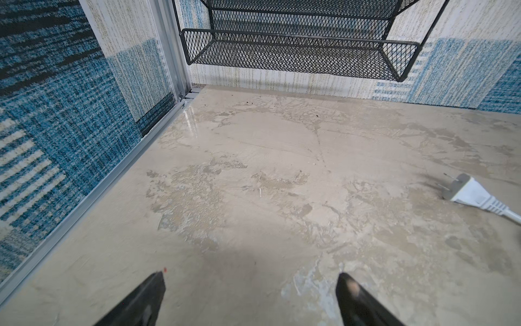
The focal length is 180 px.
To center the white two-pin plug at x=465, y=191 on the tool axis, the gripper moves 233 millimeters right and 31 millimeters down.
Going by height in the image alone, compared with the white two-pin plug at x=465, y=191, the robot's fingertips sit lower.
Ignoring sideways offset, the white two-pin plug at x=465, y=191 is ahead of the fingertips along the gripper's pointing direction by 95 millimeters.
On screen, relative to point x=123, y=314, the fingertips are higher.
